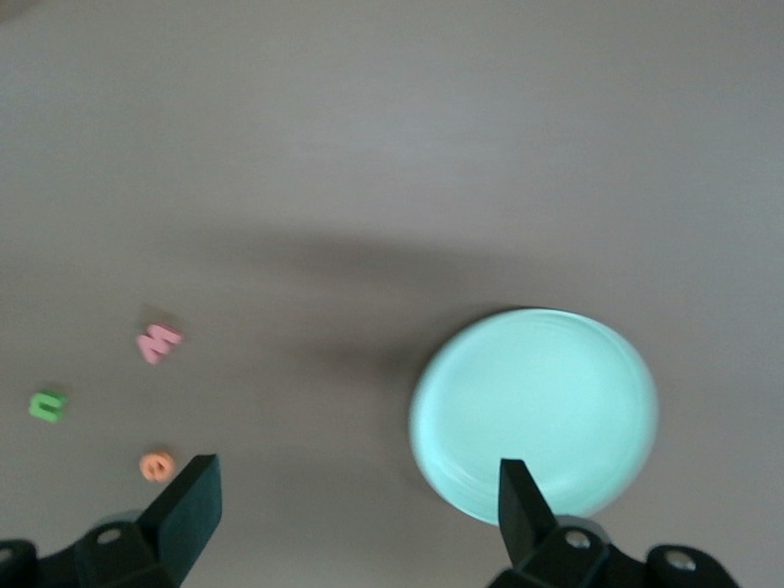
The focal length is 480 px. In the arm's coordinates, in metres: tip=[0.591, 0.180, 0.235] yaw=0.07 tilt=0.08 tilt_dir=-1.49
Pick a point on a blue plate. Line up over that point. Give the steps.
Blue plate: at (543, 386)
Spot straight below the gripper: (378, 312)
Offset right in the picture ≈ 0.141 m
Offset up in the picture ≈ -0.068 m
Picture right, in the arm's axes = (cos(yaw), sin(yaw)) = (cos(0.07), sin(0.07)) = (0.998, 0.070)
Picture up, in the arm's axes = (-sin(yaw), cos(yaw)) = (-0.070, 0.998)
Move = offset right × picture right + offset up × picture up = 0.141 × (0.998, 0.070) + (-0.068) × (-0.070, 0.998) = (0.145, -0.058) m
Target = tip + move = (0.591, 0.180) + (0.145, -0.058) = (0.736, 0.122) m
Length of the move = √(0.145² + (-0.058)²) = 0.156 m
Lined up before the move (within 0.02 m)? 0.156 ≥ 0.02, so no
